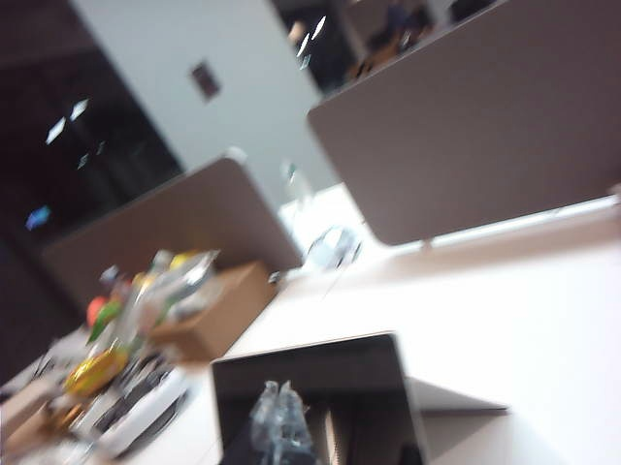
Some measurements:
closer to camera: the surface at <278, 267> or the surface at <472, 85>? surface at <472, 85>
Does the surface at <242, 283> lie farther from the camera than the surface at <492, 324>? yep
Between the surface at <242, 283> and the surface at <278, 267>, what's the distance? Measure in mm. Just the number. 119
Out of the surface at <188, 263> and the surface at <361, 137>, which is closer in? surface at <361, 137>
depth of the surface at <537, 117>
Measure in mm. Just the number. 626
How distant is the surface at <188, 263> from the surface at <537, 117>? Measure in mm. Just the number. 734
